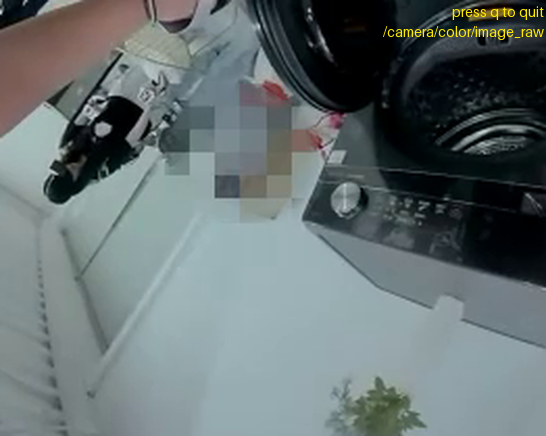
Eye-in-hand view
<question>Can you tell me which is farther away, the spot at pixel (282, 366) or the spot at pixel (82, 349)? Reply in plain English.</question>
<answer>The spot at pixel (82, 349).</answer>
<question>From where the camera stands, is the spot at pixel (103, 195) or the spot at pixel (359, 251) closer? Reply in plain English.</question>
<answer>That would be the spot at pixel (359, 251).</answer>
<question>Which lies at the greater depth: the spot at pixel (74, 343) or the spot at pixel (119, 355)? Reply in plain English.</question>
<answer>I think the spot at pixel (74, 343).</answer>
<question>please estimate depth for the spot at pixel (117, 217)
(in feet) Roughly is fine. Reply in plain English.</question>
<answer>Around 11 feet.</answer>
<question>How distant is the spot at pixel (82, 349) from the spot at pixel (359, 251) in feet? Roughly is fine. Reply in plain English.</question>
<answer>About 9 feet.</answer>
